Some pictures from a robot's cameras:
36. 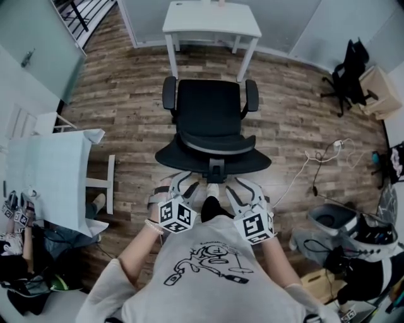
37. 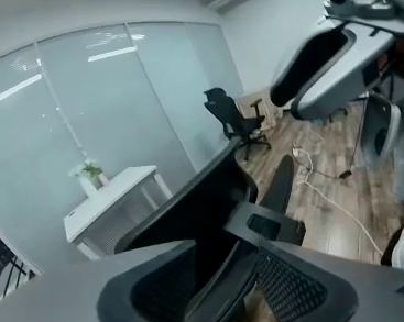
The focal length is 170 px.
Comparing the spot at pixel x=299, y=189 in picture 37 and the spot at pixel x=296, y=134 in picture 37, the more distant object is the spot at pixel x=296, y=134 in picture 37.
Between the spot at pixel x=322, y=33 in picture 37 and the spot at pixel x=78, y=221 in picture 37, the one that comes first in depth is the spot at pixel x=322, y=33 in picture 37.
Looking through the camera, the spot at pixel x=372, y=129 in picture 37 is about 95 centimetres away.
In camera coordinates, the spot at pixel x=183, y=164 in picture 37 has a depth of 222 centimetres.
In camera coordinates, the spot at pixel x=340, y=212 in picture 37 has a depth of 91 centimetres.
